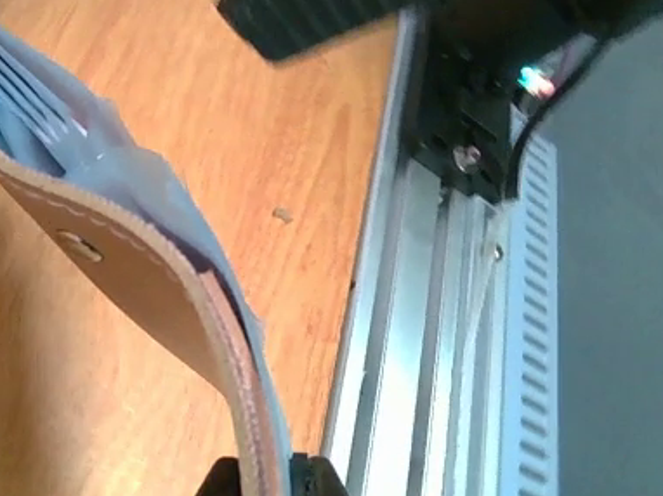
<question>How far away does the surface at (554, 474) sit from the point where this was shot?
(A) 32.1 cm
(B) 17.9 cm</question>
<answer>(A) 32.1 cm</answer>
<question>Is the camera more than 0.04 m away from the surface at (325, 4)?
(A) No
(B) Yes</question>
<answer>(B) Yes</answer>
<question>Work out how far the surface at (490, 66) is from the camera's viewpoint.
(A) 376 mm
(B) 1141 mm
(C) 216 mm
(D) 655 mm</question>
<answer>(A) 376 mm</answer>
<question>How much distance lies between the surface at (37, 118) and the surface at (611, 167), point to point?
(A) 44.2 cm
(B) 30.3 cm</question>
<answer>(A) 44.2 cm</answer>
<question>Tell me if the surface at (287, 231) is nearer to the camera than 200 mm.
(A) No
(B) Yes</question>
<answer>(A) No</answer>
